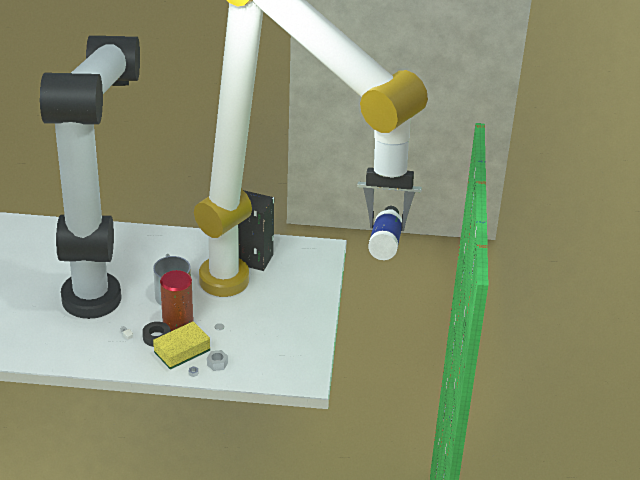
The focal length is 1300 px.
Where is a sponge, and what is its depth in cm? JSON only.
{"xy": [181, 345], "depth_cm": 268.1}
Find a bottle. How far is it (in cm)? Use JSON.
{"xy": [385, 234], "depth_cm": 237.8}
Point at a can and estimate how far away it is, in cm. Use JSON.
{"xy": [176, 299], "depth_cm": 270.6}
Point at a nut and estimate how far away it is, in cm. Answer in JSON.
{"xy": [217, 356], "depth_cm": 269.9}
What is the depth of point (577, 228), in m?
4.379
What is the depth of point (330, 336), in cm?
277.2
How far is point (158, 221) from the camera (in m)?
4.333
